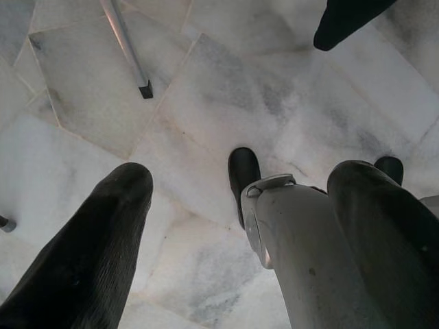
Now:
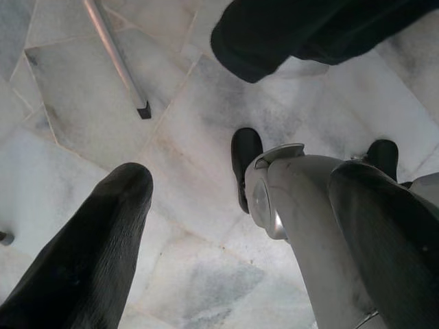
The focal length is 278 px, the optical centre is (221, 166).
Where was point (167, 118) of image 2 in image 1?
[168, 98]
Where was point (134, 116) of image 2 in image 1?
[136, 97]
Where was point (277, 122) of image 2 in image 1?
[278, 97]
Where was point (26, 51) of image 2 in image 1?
[30, 36]
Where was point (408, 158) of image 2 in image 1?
[411, 130]
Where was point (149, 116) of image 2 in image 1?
[151, 96]
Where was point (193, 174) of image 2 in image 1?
[196, 153]
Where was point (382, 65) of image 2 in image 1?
[378, 38]
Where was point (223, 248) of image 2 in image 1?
[229, 229]
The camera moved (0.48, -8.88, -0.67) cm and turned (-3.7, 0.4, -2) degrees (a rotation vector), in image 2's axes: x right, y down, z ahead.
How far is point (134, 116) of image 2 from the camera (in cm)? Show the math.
Match in image 1: (136, 97)
Lens distortion: small
Without the rotation = (136, 97) rotated by (3.7, -0.4, 2) degrees = (135, 74)
Parallax in y = 74 − 116 = -42 px
Pixels from centre = 74 − 166 = -92 px
Depth = (focal length × move down − pixels from centre × move ahead) / parallax = (278 × (-8.88) − (-92) × (-0.67)) / (-42) = (-2468.64 − 61.64) / (-42) = -2530.28 / (-42) = 60.2 cm
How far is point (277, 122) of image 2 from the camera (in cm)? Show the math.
Match in image 1: (278, 97)
Lens distortion: small
Without the rotation = (278, 97) rotated by (3.7, -0.4, 2) degrees = (280, 80)
Parallax in y = 80 − 122 = -42 px
Pixels from centre = 80 − 166 = -86 px
Depth = (focal length × move down − pixels from centre × move ahead) / parallax = (278 × (-8.88) − (-86) × (-0.67)) / (-42) = (-2468.64 − 57.62) / (-42) = -2526.26 / (-42) = 60.1 cm
